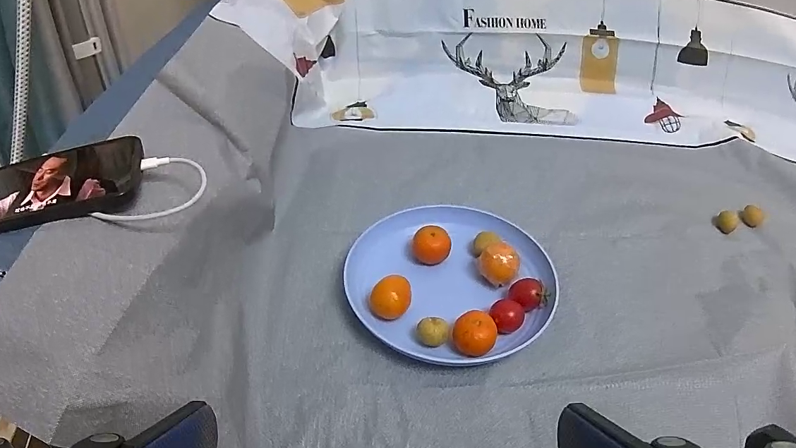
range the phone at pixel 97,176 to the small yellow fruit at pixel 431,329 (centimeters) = 28
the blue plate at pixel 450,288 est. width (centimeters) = 19
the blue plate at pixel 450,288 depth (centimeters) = 47
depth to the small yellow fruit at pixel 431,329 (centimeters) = 42
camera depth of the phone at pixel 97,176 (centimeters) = 32
